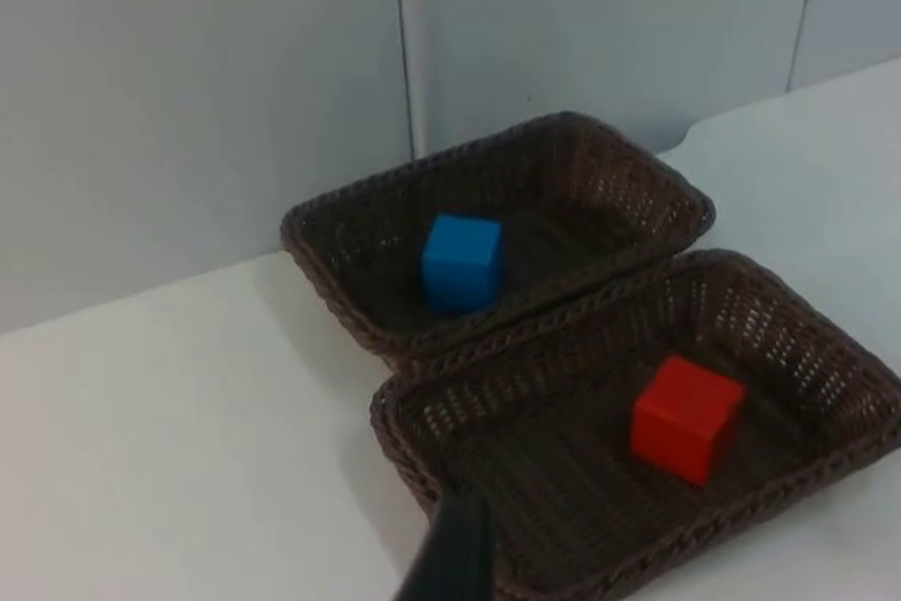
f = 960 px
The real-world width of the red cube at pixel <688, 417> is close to 2.1 in.
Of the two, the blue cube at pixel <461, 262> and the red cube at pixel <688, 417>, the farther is the blue cube.
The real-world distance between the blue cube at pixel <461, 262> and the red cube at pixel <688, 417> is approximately 7.7 in.
